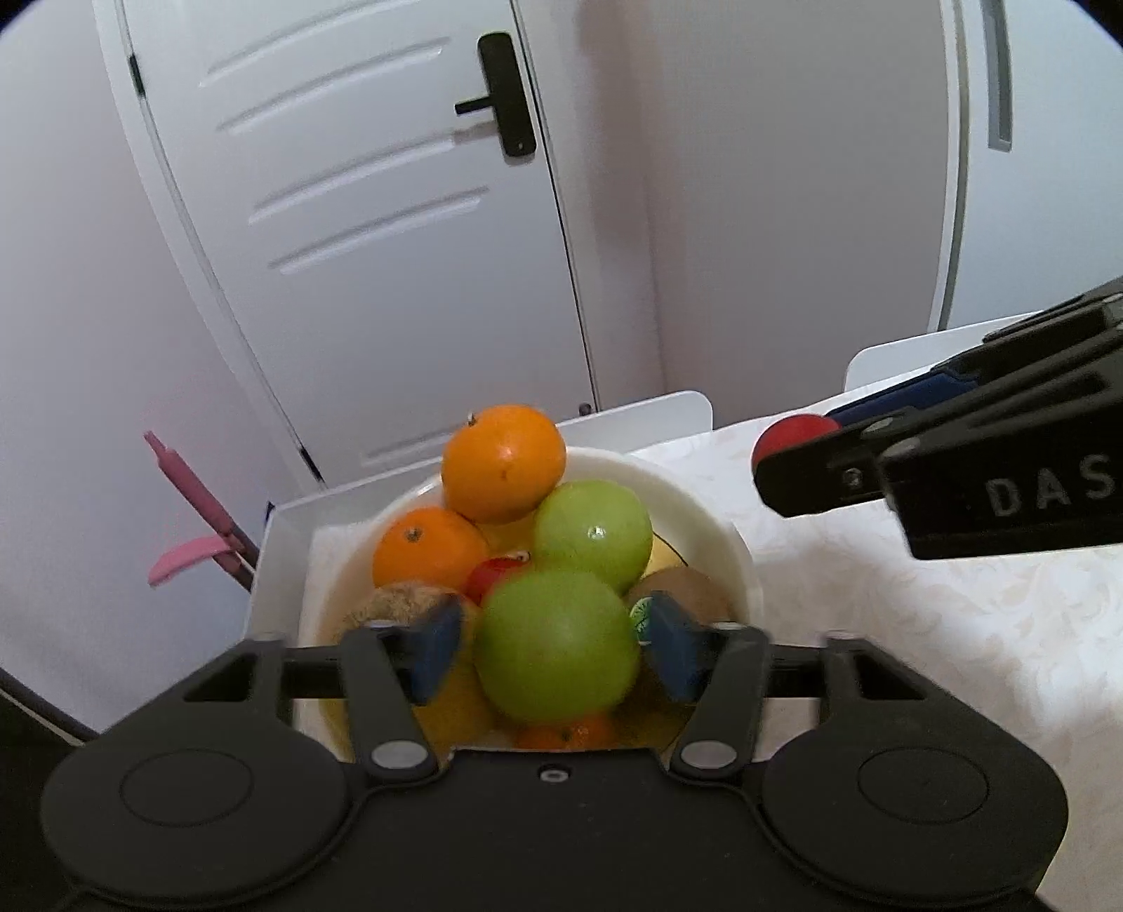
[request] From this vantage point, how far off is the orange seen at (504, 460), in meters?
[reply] That's 0.226 meters.
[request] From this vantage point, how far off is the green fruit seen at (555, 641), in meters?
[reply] That's 0.136 meters.
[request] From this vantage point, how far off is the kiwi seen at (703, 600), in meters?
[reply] That's 0.188 meters.
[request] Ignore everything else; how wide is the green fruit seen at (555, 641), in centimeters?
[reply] Close to 4.6 centimeters.
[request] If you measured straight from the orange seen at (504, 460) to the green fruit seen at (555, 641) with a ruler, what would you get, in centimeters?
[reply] roughly 10.7 centimeters
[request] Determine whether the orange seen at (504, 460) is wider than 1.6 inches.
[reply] Yes.
